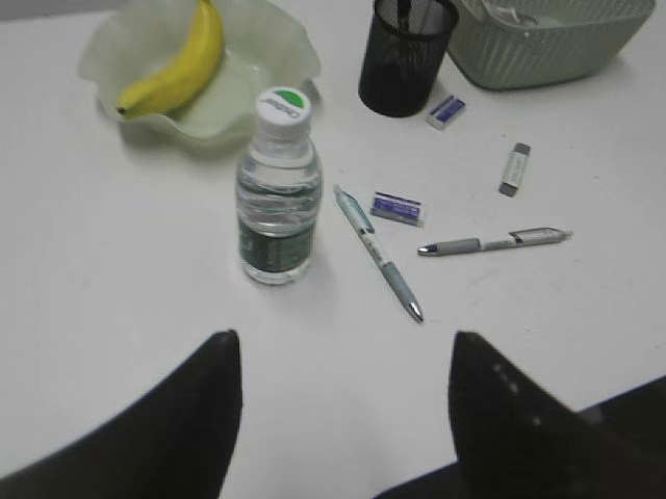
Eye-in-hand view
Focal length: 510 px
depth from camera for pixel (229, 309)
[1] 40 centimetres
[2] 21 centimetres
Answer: [1]
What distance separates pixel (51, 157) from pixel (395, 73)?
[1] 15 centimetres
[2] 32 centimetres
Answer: [2]
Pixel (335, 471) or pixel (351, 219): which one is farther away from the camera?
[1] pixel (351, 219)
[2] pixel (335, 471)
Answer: [1]
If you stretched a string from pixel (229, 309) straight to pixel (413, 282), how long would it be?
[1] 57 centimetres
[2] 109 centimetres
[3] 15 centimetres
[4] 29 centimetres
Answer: [3]
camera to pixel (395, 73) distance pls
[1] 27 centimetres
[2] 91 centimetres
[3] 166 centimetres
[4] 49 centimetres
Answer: [4]
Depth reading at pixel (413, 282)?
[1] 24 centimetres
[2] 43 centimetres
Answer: [2]
